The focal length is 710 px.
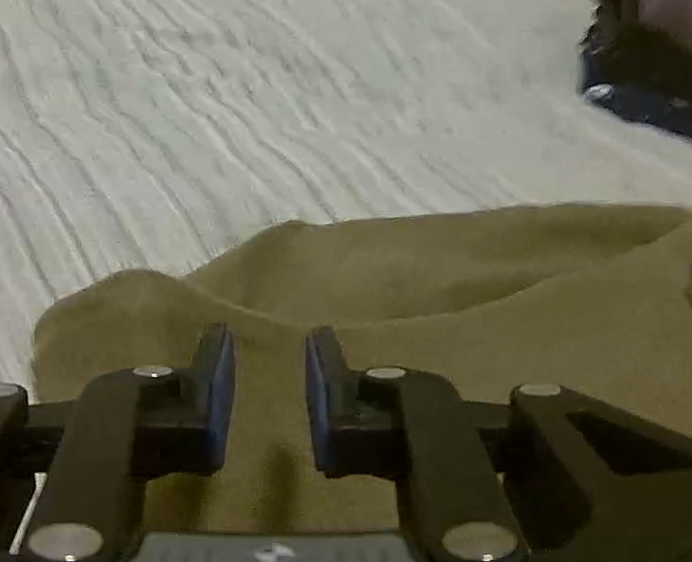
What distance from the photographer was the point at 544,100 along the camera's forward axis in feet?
1.927

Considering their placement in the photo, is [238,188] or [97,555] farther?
[238,188]

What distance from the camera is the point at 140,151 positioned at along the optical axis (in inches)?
13.38

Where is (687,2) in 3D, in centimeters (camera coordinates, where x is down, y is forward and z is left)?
(-24.6, 57.1, -32.5)

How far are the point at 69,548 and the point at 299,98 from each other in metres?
0.403

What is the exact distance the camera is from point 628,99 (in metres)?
0.630

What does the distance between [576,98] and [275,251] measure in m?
0.444

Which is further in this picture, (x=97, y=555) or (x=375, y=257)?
(x=375, y=257)

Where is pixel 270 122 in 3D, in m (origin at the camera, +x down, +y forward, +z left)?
(-0.092, 0.405, 0.044)

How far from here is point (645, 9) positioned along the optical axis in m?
0.612

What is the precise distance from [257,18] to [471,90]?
17.8 cm

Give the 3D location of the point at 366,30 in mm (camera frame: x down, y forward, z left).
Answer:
(-203, 556, -19)

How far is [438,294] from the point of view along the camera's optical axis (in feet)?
0.975

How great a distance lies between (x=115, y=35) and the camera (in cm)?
41.4

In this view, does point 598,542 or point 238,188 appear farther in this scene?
point 238,188

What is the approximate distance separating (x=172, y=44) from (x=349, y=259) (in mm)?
226

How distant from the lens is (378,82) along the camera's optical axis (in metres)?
0.494

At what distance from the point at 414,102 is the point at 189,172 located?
8.28 inches

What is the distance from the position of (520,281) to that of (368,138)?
156mm

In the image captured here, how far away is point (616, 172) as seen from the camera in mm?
521

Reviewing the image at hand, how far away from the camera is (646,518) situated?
6.8cm
